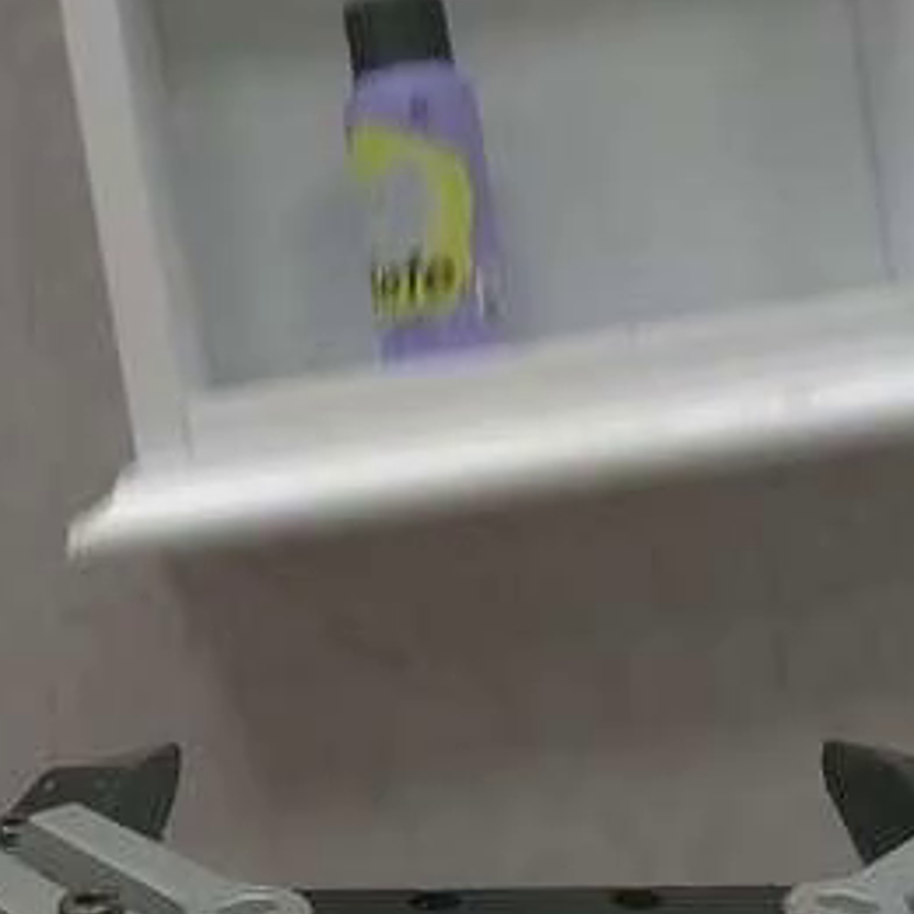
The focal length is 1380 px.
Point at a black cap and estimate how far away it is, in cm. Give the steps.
Pixel: (393, 29)
Opposite edges: (347, 36), (447, 20)
Apparent size = sqrt((447 - 347)**2 + (36 - 20)**2) = 101 px
True size ~ 3.3 cm
Distance from the camera = focal length * true size / apparent size = 1380 * 3.3 / 101 = 45.1 cm
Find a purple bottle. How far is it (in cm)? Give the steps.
Pixel: (414, 117)
Opposite edges: (360, 179), (485, 161)
Apparent size = sqrt((485 - 360)**2 + (179 - 161)**2) = 126 px
True size ~ 4.1 cm
Distance from the camera = focal length * true size / apparent size = 1380 * 4.1 / 126 = 44.9 cm
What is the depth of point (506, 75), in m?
0.529
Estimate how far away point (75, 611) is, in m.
0.538
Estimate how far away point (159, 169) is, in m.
0.471
